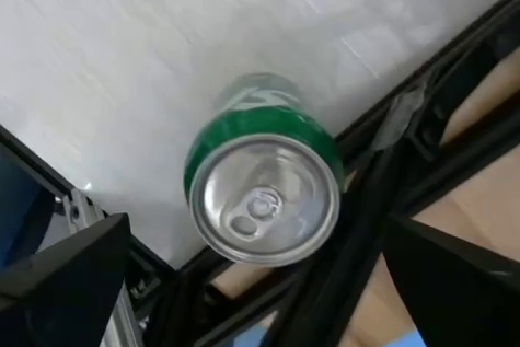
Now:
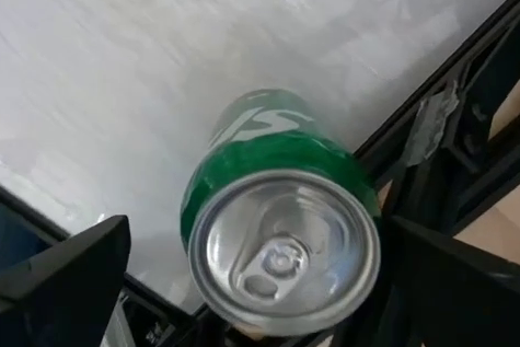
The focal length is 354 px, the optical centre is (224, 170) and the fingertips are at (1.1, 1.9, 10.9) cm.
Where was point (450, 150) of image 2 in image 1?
[411, 140]
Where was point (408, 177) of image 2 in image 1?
[374, 161]
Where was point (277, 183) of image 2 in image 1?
[264, 145]
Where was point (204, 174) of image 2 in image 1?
[206, 134]
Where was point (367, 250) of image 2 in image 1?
[329, 204]
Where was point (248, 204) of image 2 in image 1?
[239, 160]
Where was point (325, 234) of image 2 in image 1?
[298, 188]
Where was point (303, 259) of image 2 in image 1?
[279, 206]
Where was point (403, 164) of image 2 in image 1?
[372, 149]
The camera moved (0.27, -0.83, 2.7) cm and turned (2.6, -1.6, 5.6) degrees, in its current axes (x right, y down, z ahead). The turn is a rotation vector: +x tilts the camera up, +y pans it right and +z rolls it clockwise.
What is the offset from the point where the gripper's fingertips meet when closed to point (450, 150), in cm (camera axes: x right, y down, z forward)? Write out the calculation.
In image 1: (411, 140)
Lens distortion: small
Corrected for the turn = (411, 140) rotated by (-2.6, 1.6, -5.6) degrees = (420, 137)
Disparity in x = 420 - 450 = -30 px
Pixels from centre = 420 - 224 = 196 px
Depth = (focal length × move right - pixels from centre × move ahead) / disparity = (354 × 0.27 - 196 × 2.7) / (-30) = (95.58 - 529.2) / (-30) = -433.62 / (-30) = 14.5 cm
Right of the camera = (x - centre x) × depth / focal length = (450 - 224) × 14.5 / 354 = 9.3 cm
Down from the camera = (y - centre y) × depth / focal length = (150 - 170) × 14.5 / 354 = -0.8 cm
From the fingertips = (right, down, depth) - fingertips = (9.3, -0.8, 14.5) - (1.1, 1.9, 10.9) = (8.2, -2.7, 3.6) cm
Would closing now pinch that exact spot? no
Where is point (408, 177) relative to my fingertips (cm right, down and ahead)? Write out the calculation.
In image 1: (374, 161)
Lens distortion: small
Corrected for the turn = (374, 161) rotated by (-2.6, 1.6, -5.6) degrees = (385, 162)
Disparity in x = 385 - 408 = -23 px
Pixels from centre = 385 - 224 = 161 px
Depth = (focal length × move right - pixels from centre × move ahead) / disparity = (354 × 0.27 - 161 × 2.7) / (-23) = (95.58 - 434.7) / (-23) = -339.12 / (-23) = 14.7 cm
Right of the camera = (x - centre x) × depth / focal length = (408 - 224) × 14.7 / 354 = 7.6 cm
Down from the camera = (y - centre y) × depth / focal length = (177 - 170) × 14.7 / 354 = 0.3 cm
From the fingertips = (right, down, depth) - fingertips = (7.6, 0.3, 14.7) - (1.1, 1.9, 10.9) = (6.5, -1.6, 3.8) cm
Would closing now pinch that exact spot? no
